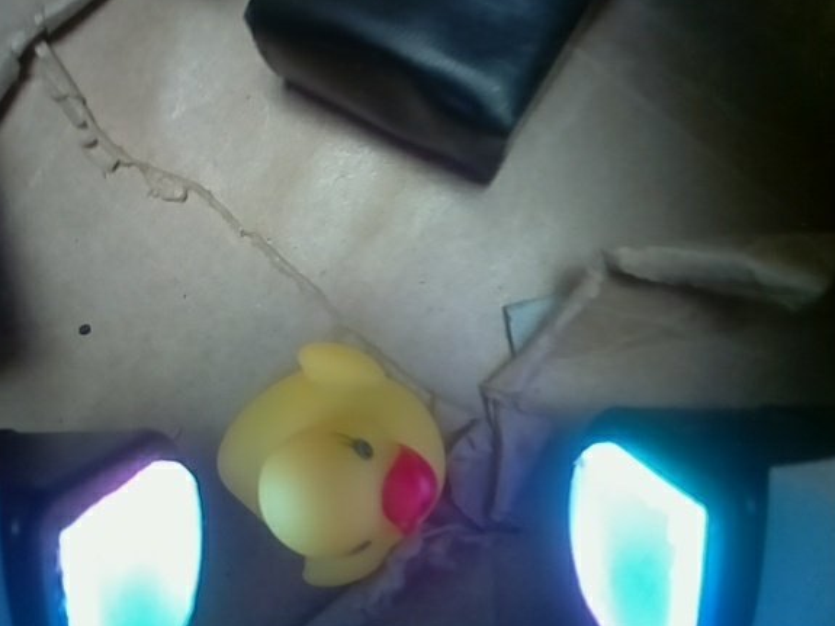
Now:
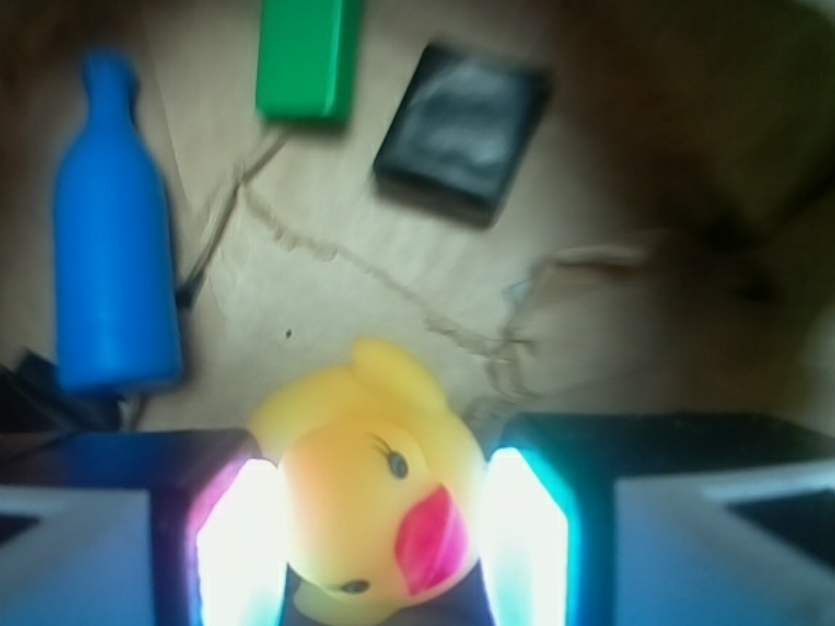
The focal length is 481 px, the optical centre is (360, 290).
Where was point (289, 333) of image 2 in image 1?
[86, 329]
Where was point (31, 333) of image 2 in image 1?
out of view
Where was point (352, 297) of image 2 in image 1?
[206, 278]
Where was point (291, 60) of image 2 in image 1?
out of view
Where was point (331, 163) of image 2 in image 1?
[210, 22]
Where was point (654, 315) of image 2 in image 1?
[771, 404]
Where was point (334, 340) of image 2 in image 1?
[163, 354]
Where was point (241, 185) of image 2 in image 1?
[43, 40]
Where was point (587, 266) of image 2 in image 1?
[672, 290]
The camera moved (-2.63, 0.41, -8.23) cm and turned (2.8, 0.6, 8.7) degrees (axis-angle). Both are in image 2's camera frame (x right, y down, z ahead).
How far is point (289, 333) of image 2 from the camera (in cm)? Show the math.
Same point in image 1: (86, 329)
Lens distortion: small
Without the rotation = (86, 329) rotated by (-2.8, -0.6, -8.7) degrees = (88, 395)
Disparity in x = 88 - 289 = -201 px
Pixels from centre = 88 - 360 = -272 px
Depth = (focal length × move right - pixels from centre × move ahead) / disparity = (481 × (-2.63) - (-272) × (-8.23)) / (-201) = (-1265.03 - 2238.56) / (-201) = -3503.59 / (-201) = 17.4 cm
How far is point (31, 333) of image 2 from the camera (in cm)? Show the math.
Same point in image 1: out of view, so can't triangulate
Estimated depth ≈ 17.4 cm
